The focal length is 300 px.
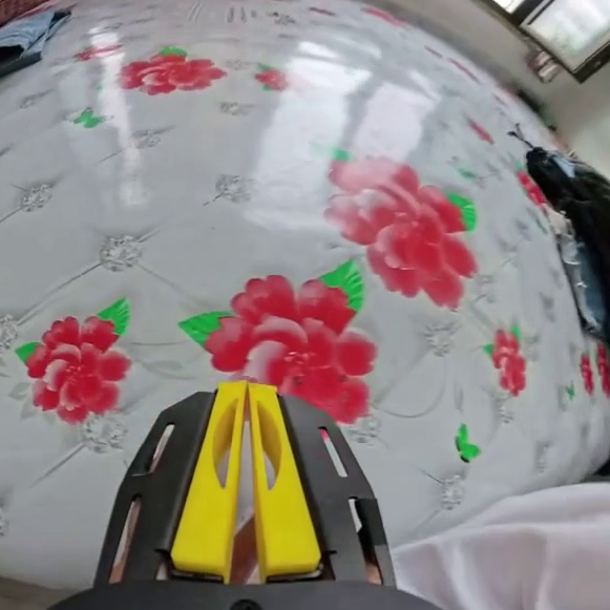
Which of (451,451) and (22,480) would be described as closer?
(22,480)

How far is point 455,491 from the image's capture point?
9.14 inches

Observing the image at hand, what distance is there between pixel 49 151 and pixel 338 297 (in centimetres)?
34.9

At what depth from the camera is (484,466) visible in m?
0.256

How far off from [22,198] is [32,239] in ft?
0.202

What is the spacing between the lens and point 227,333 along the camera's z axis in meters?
0.219

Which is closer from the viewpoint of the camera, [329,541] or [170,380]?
[329,541]

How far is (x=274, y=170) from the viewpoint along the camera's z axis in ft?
1.003

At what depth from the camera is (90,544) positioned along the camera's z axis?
4.61 inches

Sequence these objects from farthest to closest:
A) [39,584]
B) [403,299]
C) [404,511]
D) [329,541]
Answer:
[403,299] → [404,511] → [39,584] → [329,541]

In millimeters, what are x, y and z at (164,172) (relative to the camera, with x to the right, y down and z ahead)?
(-130, -138, 262)

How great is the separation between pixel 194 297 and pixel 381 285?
17.3cm

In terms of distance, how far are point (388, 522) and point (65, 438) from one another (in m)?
0.266

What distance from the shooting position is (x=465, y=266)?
350 mm

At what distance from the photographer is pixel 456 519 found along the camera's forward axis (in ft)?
0.726

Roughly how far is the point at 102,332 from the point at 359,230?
0.837 ft

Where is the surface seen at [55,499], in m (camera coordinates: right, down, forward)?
(-0.171, 0.124, 0.122)

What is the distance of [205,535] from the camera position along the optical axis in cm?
5.0

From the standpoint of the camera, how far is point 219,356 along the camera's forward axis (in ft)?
0.689

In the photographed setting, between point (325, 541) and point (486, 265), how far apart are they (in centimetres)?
41.4

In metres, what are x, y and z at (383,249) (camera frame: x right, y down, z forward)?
(0.081, -0.059, 0.308)

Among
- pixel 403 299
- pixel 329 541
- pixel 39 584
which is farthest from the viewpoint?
pixel 403 299
